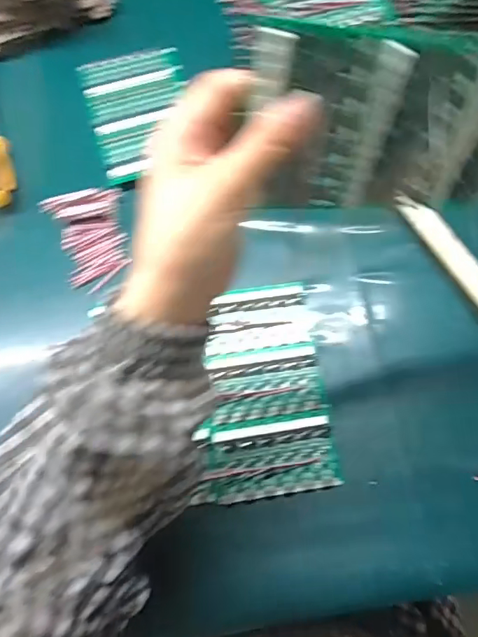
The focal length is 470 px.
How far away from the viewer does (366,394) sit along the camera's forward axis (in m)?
0.418

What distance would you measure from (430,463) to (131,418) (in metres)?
0.280

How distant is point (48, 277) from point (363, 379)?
0.405 meters

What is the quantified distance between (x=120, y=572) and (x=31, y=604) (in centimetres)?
4.5

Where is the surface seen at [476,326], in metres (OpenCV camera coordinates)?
(0.228, 0.008, 0.428)

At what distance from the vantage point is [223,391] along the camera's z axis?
0.419 metres

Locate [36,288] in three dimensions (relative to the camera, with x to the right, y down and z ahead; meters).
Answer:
(-0.241, -0.038, 0.590)

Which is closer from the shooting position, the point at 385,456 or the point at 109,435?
the point at 109,435

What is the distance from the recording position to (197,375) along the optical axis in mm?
270

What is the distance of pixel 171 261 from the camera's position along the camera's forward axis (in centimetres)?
22.8

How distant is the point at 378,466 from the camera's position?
1.299 ft

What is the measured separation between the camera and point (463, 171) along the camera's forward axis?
285mm

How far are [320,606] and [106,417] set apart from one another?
27.4 centimetres

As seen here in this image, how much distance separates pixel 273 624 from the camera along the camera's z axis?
0.400 meters

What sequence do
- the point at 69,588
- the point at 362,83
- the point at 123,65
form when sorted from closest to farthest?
the point at 362,83, the point at 69,588, the point at 123,65

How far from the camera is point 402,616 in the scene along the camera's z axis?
1.429ft

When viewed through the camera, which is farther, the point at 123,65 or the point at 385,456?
the point at 123,65

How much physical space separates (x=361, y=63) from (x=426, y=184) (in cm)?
9.9

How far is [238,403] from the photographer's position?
41.7cm

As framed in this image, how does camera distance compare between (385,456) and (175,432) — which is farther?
(385,456)

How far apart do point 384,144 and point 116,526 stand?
0.867ft

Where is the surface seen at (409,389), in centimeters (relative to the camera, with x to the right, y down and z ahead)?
(15.7, 6.5, 42.0)

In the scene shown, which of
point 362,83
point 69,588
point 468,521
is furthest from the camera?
point 468,521
